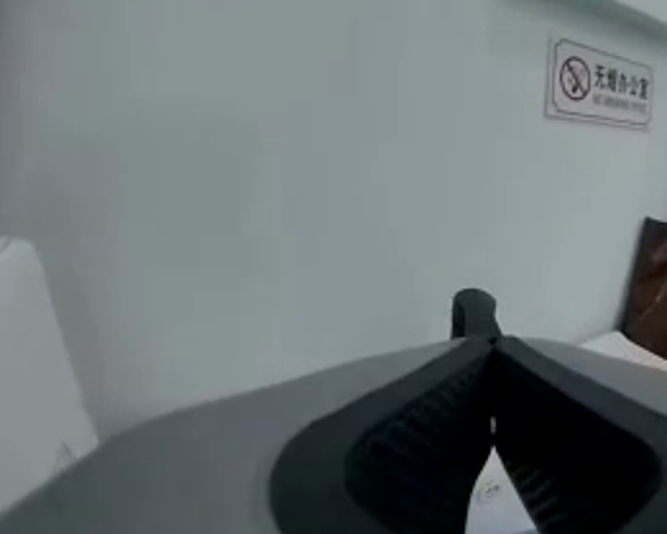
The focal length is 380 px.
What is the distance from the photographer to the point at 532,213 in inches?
18.40

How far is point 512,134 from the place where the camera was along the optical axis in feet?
1.393

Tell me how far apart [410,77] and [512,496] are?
481mm

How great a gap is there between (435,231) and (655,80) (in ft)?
1.602

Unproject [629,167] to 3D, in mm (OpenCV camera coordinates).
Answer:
(469, -141, 482)

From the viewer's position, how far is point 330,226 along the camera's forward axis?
16.41 inches

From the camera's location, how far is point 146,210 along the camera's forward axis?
14.79 inches

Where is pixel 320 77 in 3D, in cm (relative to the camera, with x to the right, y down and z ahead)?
(-2.2, -18.2, 36.2)

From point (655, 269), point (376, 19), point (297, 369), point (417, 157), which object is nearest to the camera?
point (376, 19)

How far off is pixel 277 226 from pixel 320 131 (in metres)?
0.104

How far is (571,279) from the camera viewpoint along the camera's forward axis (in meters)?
0.520

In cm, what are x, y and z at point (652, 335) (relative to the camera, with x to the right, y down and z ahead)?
(52.4, 15.7, 52.9)

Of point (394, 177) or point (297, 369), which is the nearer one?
point (394, 177)

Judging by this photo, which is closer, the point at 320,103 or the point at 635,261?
the point at 320,103

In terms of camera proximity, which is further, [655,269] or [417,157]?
[655,269]

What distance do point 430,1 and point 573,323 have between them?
527mm

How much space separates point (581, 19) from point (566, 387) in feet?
1.830

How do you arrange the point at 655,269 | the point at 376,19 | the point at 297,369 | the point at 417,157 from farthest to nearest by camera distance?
the point at 655,269 > the point at 297,369 > the point at 417,157 > the point at 376,19

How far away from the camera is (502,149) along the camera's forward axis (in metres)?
0.428

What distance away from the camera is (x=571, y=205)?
1.569ft

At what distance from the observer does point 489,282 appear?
486 millimetres

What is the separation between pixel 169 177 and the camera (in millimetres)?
370

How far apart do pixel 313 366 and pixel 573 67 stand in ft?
1.693
